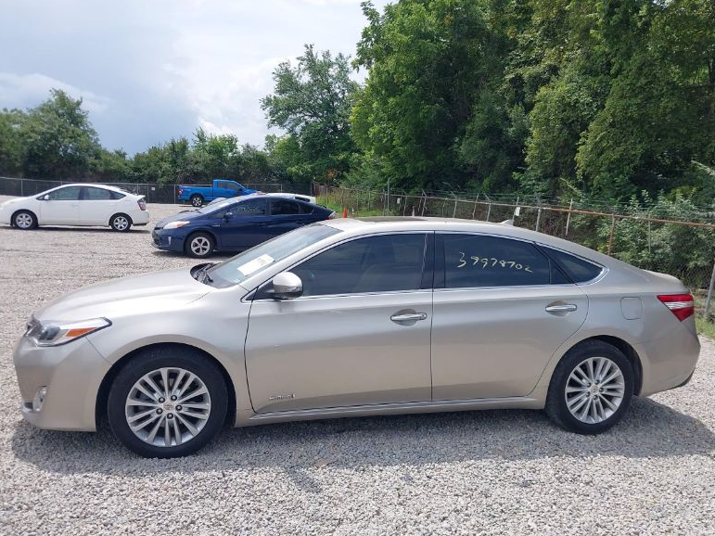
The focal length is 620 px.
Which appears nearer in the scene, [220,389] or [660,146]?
[220,389]

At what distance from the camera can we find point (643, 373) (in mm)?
4830

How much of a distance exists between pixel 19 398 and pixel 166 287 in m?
1.72

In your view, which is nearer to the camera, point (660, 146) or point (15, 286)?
point (15, 286)

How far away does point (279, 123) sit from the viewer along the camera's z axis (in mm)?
59067

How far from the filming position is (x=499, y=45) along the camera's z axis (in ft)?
92.1

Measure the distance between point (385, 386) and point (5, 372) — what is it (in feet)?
12.2

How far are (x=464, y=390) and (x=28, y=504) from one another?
9.42 ft

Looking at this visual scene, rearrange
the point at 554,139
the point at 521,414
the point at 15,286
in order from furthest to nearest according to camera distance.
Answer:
1. the point at 554,139
2. the point at 15,286
3. the point at 521,414

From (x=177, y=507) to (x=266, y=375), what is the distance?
101 centimetres

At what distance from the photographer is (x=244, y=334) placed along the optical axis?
13.7ft

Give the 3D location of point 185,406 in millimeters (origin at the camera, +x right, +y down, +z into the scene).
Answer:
(-1133, 916, 4108)

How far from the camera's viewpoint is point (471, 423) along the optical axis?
16.1 ft

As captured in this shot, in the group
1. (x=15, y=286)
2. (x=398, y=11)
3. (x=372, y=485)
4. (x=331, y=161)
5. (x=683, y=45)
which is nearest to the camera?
(x=372, y=485)

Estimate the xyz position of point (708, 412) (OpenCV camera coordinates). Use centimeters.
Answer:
(312, 128, 544)

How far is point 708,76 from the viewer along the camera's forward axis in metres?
19.0

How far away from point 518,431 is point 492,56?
2614 centimetres

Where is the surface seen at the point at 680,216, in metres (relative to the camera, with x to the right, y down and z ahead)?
(7.38, -1.18, 13.96)

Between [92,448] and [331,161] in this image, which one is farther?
[331,161]

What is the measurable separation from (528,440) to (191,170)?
51.4 m

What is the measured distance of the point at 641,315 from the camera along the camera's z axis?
4.81 metres

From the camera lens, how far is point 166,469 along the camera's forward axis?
13.0ft

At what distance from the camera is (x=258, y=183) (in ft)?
181
